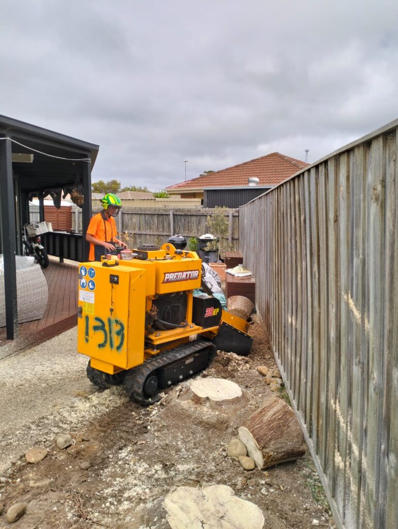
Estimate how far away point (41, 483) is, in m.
2.633
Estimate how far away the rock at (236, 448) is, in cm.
289.5
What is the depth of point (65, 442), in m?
3.059
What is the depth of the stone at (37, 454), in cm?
290.8
